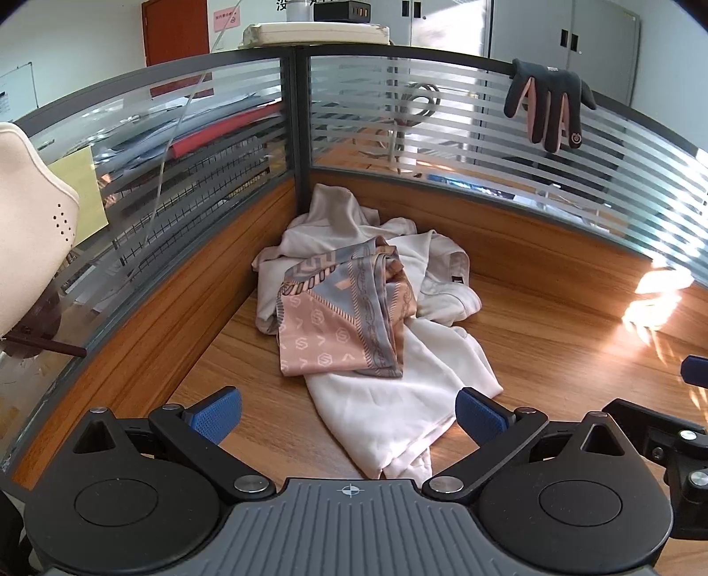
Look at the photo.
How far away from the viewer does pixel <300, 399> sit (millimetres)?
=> 376mm
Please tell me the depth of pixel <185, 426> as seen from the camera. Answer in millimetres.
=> 81mm
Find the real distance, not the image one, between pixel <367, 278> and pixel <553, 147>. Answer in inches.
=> 12.0in
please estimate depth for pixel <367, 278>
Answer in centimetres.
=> 39.1cm
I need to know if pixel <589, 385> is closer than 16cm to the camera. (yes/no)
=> no
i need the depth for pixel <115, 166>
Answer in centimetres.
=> 22.8cm
